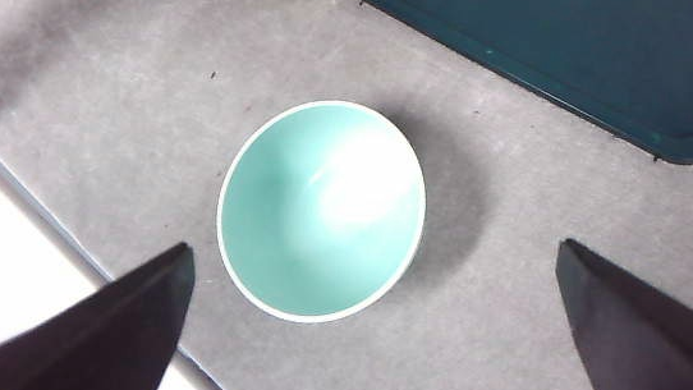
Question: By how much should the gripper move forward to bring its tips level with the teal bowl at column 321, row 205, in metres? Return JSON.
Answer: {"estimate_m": 0.223}

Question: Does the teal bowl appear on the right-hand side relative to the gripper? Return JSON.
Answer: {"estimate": false}

